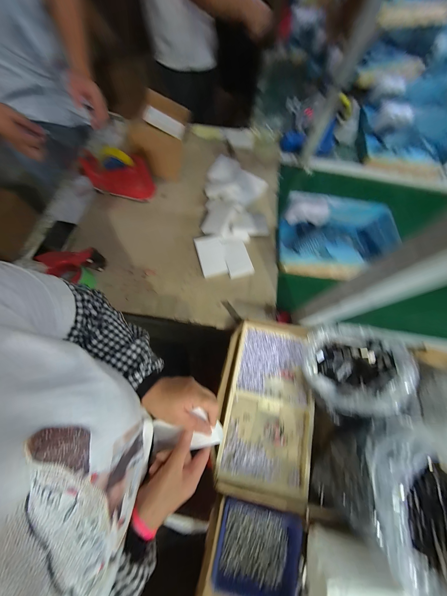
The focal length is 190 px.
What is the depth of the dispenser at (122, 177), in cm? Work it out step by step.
Opposite edges: (79, 164), (154, 183)
Physical size ≈ 24.7 cm
Size in the image = √((154 − 79)² + (183 − 164)²) = 77 px
Depth = focal length × physical size ÷ size in the image = 190 × 24.7 ÷ 77 = 60.9 cm
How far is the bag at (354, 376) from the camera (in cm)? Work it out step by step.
Opposite edges: (302, 369), (419, 369)
Physical size ≈ 25.9 cm
Size in the image = 419 − 302 = 117 px
Depth = focal length × physical size ÷ size in the image = 190 × 25.9 ÷ 117 = 42.1 cm
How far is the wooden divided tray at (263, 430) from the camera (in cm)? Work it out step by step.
Opposite edges: (272, 322), (258, 503)
Physical size ≈ 41.8 cm
Size in the image = √((272 − 258)² + (503 − 322)²) = 182 px
Depth = focal length × physical size ÷ size in the image = 190 × 41.8 ÷ 182 = 43.6 cm
